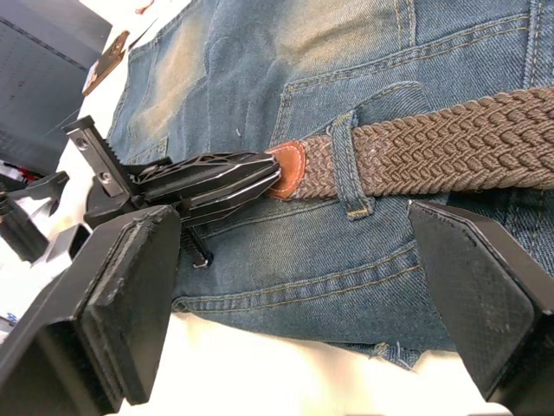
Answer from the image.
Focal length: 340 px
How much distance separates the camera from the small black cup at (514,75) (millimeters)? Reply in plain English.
I don't see the small black cup anywhere in the frame.

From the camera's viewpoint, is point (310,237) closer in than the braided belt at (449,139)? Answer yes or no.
no

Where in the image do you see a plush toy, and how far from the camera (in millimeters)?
There isn't a plush toy in this view.

